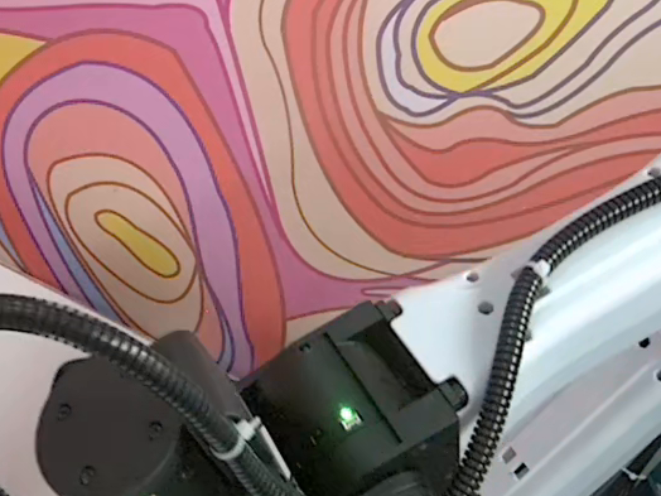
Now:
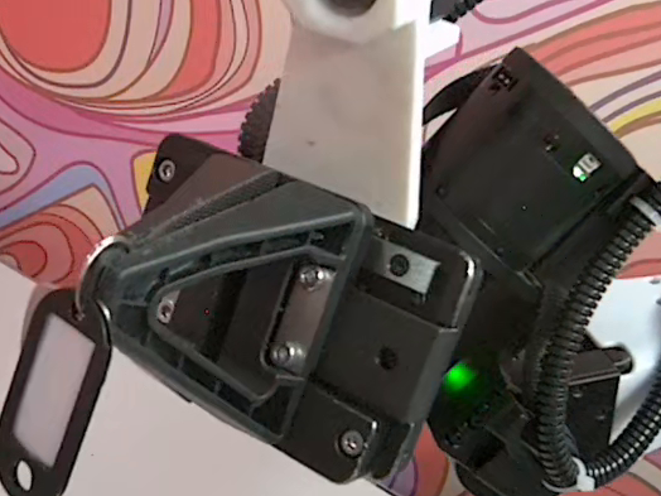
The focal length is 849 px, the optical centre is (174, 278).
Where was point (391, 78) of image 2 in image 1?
moved
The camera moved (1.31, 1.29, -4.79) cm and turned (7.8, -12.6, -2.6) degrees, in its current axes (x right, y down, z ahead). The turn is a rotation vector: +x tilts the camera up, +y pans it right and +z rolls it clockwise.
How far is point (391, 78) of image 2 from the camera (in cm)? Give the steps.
In image 1: it moved, so can't triangulate
Depth by eye ≈ 23.3 cm
